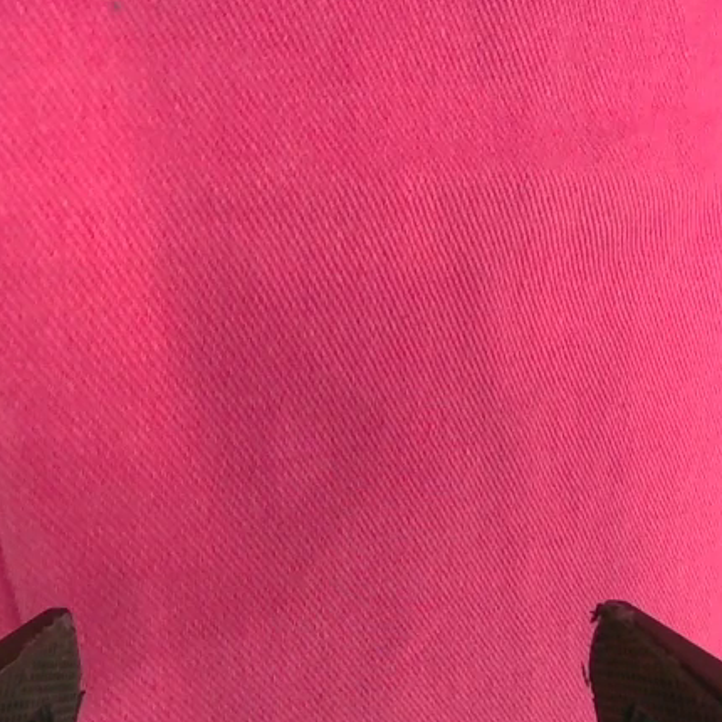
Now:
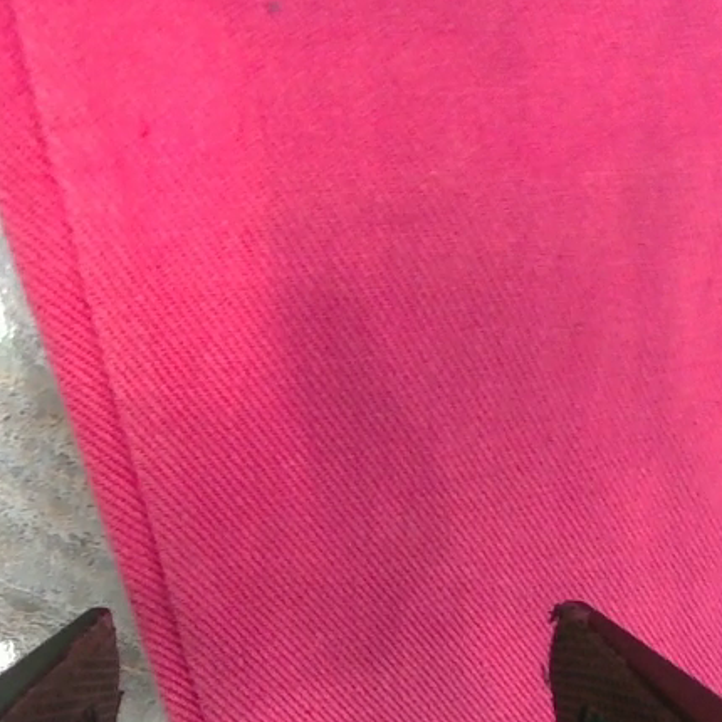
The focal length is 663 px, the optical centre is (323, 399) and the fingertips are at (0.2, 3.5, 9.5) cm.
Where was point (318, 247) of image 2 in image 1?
[157, 232]
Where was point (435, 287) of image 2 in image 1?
[271, 276]
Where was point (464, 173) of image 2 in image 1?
[295, 173]
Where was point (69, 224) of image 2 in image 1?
out of view
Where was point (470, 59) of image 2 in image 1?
[303, 70]
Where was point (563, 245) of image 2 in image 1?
[387, 244]
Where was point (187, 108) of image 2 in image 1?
[29, 91]
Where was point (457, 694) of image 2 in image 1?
[299, 666]
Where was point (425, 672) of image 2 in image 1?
[268, 645]
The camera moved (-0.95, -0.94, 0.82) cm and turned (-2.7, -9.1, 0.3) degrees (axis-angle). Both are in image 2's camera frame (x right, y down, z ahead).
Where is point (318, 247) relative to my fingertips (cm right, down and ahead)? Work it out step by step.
In image 1: (157, 232)
Lens distortion: small
Corrected for the turn = (157, 232) rotated by (2.7, 9.1, -0.3) degrees = (263, 204)
Shift in x = 263 − 318 = -55 px
Pixels from centre = 263 − 323 = -60 px
Depth = (focal length × move right − pixels from centre × move ahead) ÷ shift = (663 × (-0.95) − (-60) × 0.82) ÷ (-55) = (-629.85 − (-49.2)) ÷ (-55) = -580.65 ÷ (-55) = 10.6 cm
Right of the camera = (x − centre x) × depth ÷ focal length = (318 − 323) × 10.6 ÷ 663 = -0.1 cm
Down from the camera = (y − centre y) × depth ÷ focal length = (247 − 399) × 10.6 ÷ 663 = -2.4 cm
From the fingertips = (right, down, depth) − fingertips = (-0.1, -2.4, 10.6) − (0.2, 3.5, 9.5) = (-0.3, -5.9, 1.1) cm
Between the fingers? no
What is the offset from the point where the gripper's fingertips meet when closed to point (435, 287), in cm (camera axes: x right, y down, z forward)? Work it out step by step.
In image 1: (271, 276)
Lens distortion: small
Corrected for the turn = (271, 276) rotated by (2.7, 9.1, -0.3) degrees = (376, 243)
Shift in x = 376 − 435 = -59 px
Pixels from centre = 376 − 323 = 53 px
Depth = (focal length × move right − pixels from centre × move ahead) ÷ shift = (663 × (-0.95) − 53 × 0.82) ÷ (-59) = (-629.85 − 43.46) ÷ (-59) = -673.31 ÷ (-59) = 11.4 cm
Right of the camera = (x − centre x) × depth ÷ focal length = (435 − 323) × 11.4 ÷ 663 = 1.9 cm
Down from the camera = (y − centre y) × depth ÷ focal length = (287 − 399) × 11.4 ÷ 663 = -1.9 cm
From the fingertips = (right, down, depth) − fingertips = (1.9, -1.9, 11.4) − (0.2, 3.5, 9.5) = (1.7, -5.4, 1.9) cm
Between the fingers? no
